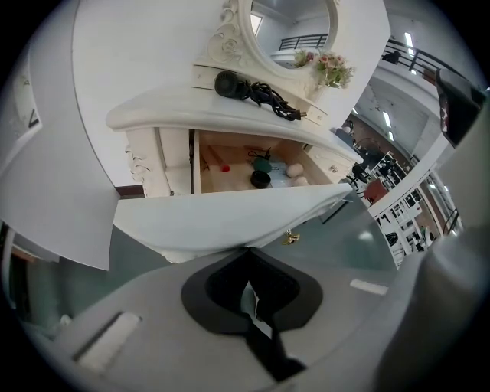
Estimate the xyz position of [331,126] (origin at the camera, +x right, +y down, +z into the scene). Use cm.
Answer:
(73.7, -58.0, 77.9)

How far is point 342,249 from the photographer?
3.331ft

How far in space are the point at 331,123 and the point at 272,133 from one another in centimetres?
96.7

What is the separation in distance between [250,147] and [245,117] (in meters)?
0.19

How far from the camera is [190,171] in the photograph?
26.1 cm

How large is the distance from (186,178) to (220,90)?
0.846ft

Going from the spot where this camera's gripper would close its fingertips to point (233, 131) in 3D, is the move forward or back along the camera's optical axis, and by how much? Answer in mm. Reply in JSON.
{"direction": "forward", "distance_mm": 80}

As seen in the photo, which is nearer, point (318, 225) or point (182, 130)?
point (182, 130)

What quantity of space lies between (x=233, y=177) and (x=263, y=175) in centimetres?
7.4

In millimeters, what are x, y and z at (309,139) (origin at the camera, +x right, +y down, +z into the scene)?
(171, -146, 273)

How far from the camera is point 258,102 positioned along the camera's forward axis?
0.880ft

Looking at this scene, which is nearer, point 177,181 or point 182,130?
point 182,130

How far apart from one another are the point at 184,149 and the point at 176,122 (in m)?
0.09

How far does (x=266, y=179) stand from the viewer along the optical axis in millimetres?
280

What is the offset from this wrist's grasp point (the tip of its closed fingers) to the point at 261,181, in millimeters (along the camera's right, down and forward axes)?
(28, -84, 166)

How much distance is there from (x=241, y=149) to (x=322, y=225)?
4.048 feet

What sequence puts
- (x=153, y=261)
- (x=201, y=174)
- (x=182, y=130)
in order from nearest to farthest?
(x=182, y=130) < (x=201, y=174) < (x=153, y=261)

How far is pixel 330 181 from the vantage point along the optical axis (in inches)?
9.98

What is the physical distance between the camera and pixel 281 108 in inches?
9.82

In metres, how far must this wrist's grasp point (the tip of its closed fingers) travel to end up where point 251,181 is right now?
0.18

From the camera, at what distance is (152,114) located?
0.13 m

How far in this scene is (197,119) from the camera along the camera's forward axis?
15.0 cm

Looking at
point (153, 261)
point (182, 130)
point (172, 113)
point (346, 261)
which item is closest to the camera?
point (172, 113)

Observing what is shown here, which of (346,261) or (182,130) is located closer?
(182,130)

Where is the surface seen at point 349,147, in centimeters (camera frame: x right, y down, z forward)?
(58.7, -26.5, 50.2)

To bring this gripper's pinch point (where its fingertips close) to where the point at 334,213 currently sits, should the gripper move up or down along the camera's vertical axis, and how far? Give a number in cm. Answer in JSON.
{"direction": "down", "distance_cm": 15.0}

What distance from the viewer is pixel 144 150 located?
0.18 meters
